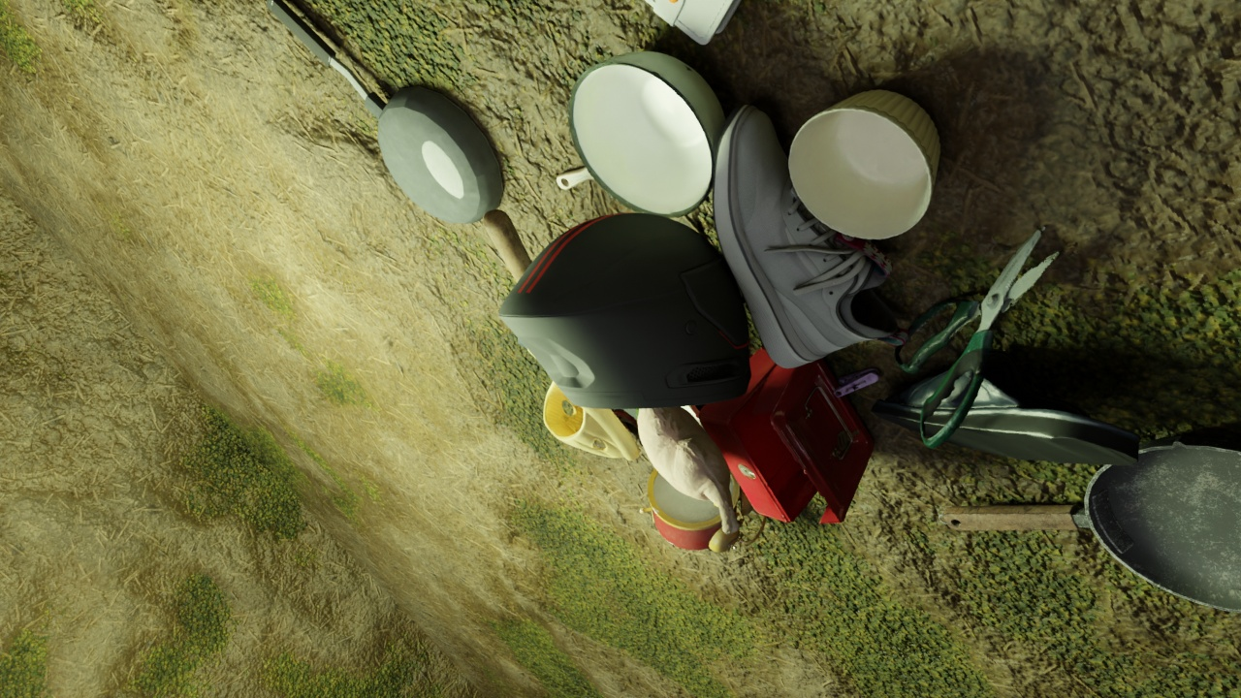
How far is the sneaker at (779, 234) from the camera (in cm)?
78.2
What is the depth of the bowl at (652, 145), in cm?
80.0
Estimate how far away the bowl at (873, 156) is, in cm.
69.9
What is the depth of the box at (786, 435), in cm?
94.2
